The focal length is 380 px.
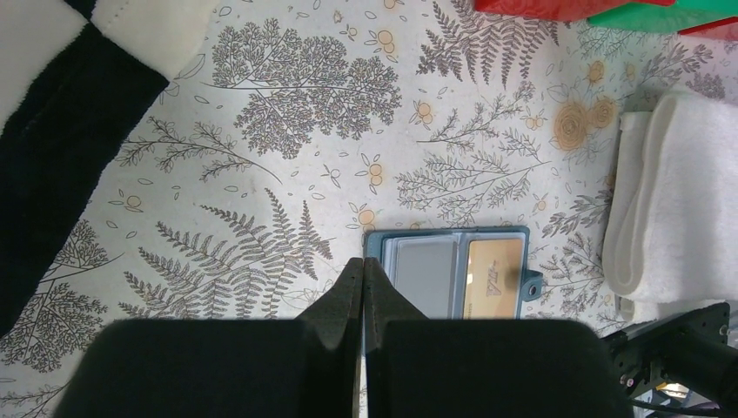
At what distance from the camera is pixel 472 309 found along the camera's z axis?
12.82 inches

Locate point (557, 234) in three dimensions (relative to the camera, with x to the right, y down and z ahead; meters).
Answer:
(0.181, 0.021, 0.361)

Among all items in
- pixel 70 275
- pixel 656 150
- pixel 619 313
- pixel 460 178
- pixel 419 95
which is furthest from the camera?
pixel 619 313

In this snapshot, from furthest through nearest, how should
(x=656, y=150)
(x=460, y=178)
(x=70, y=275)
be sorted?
(x=656, y=150)
(x=460, y=178)
(x=70, y=275)

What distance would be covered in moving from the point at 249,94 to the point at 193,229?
0.097 m

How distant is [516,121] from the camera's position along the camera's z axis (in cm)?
32.2

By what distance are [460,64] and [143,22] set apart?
0.222 meters

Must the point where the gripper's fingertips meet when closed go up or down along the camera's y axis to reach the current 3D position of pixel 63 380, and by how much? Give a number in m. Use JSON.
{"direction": "down", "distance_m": 0.088}

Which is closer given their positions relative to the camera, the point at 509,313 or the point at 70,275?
the point at 70,275

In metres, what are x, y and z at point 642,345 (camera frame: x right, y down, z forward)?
(0.308, 0.150, 0.419)

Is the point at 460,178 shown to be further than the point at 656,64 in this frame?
No

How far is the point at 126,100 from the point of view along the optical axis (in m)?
0.167

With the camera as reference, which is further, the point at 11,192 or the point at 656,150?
the point at 656,150

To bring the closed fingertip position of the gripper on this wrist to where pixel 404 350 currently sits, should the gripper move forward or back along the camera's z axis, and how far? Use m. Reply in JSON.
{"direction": "back", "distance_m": 0.114}

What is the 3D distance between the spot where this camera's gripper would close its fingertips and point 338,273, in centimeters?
14.4

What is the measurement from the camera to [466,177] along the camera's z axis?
1.031 feet

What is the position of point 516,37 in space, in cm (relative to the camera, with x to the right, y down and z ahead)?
(12.1, -14.5, 30.9)

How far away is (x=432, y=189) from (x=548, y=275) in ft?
0.524

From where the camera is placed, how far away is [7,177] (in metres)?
0.140

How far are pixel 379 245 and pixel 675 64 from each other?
1.190 feet

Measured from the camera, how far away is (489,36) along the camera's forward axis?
30.0 cm

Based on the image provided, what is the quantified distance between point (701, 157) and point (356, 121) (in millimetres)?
326

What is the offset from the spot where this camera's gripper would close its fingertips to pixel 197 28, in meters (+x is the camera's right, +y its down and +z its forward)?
(-0.080, -0.106, 0.026)

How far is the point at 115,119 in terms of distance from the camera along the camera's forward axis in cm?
16.6

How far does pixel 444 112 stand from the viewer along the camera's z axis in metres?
0.297

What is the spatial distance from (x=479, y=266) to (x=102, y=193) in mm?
280

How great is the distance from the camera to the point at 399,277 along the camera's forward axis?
294 mm
